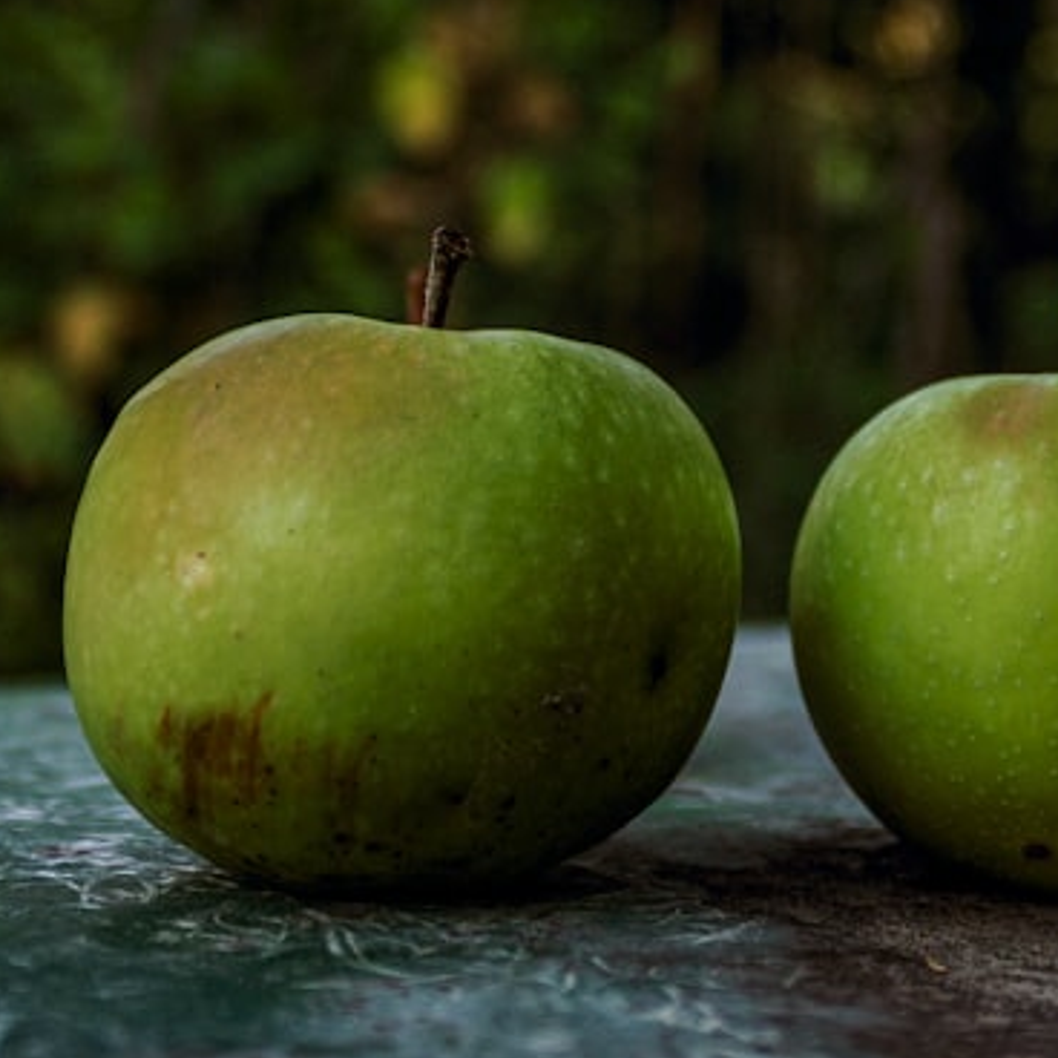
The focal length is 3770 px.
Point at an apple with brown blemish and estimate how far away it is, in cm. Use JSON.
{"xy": [398, 596], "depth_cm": 41.0}
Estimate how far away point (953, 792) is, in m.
0.434
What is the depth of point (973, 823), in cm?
43.6
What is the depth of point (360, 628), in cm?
41.0
